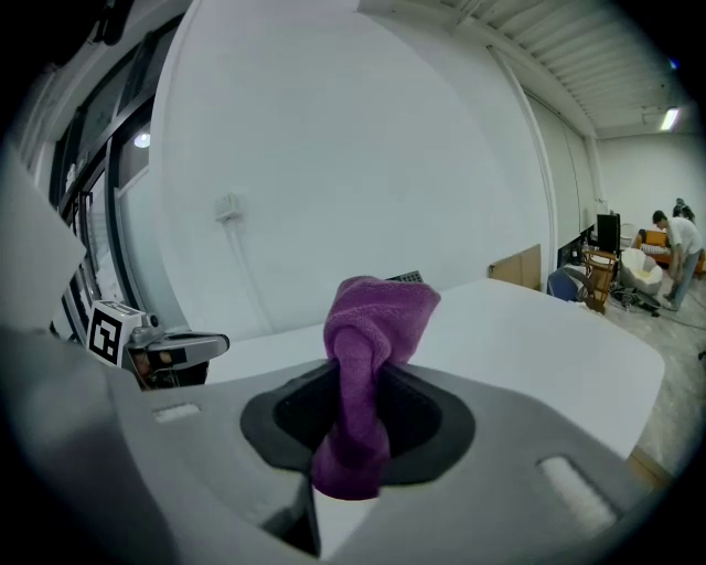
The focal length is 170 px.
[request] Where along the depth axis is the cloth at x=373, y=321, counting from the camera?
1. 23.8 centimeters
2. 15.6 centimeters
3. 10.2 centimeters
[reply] 3
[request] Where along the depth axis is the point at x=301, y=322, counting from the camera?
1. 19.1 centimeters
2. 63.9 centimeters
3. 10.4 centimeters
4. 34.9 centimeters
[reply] 2
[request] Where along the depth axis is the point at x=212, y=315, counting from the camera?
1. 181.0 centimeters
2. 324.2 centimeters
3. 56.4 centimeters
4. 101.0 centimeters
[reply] 3
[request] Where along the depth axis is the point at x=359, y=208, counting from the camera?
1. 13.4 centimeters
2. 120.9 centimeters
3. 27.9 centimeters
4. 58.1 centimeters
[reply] 4
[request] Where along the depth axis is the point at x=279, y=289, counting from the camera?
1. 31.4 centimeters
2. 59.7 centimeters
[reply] 2
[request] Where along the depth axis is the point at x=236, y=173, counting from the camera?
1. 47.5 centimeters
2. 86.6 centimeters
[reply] 1
